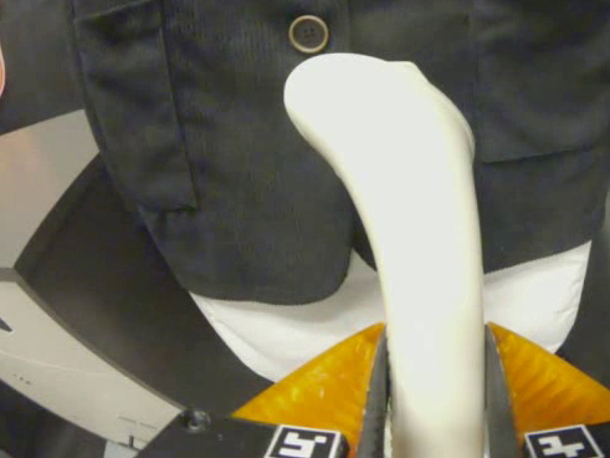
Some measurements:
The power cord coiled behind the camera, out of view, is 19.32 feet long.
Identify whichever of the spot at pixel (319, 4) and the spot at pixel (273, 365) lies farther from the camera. the spot at pixel (273, 365)
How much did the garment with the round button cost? The photo doesn't show its price, so I can't tell.
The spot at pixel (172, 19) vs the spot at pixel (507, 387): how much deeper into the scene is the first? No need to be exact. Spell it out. one hundred two millimetres
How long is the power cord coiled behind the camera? 19.32 feet
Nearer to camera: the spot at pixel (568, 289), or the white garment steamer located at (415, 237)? the white garment steamer located at (415, 237)
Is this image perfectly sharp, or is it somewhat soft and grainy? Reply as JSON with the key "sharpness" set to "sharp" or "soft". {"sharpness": "soft"}
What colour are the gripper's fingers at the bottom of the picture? Orange
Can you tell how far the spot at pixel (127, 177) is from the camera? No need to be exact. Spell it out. two hundred sixty-seven millimetres
